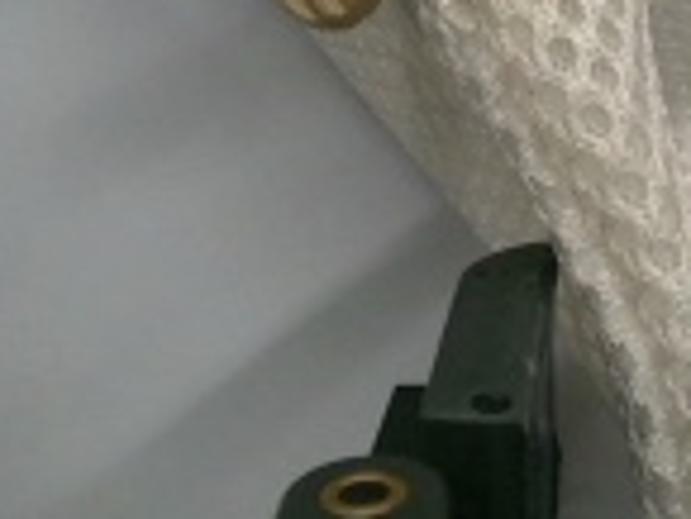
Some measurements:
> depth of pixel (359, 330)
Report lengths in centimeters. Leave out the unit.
12.1
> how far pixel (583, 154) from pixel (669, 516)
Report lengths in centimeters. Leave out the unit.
3.0
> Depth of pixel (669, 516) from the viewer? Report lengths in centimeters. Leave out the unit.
8.1
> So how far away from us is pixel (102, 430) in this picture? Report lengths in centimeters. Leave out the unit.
11.6
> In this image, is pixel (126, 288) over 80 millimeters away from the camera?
Yep
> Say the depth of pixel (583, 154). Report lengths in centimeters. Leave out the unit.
7.9
